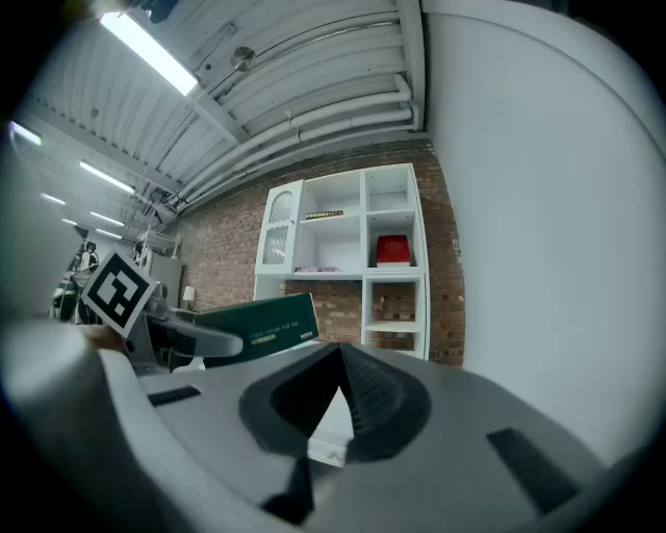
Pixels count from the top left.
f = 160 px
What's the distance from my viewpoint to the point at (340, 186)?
I'd say 104.1 centimeters.
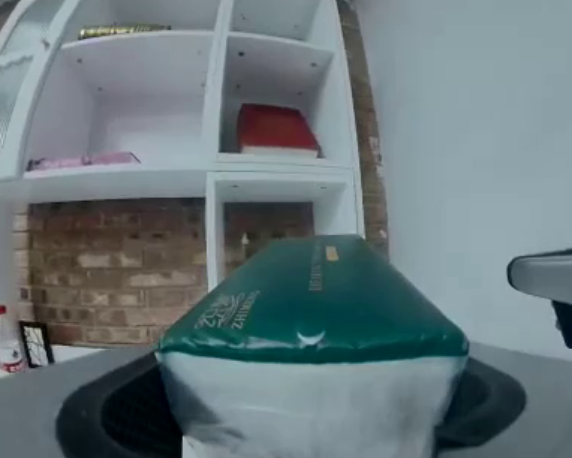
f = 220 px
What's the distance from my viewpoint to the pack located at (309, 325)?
I'd say 7.2 centimeters.
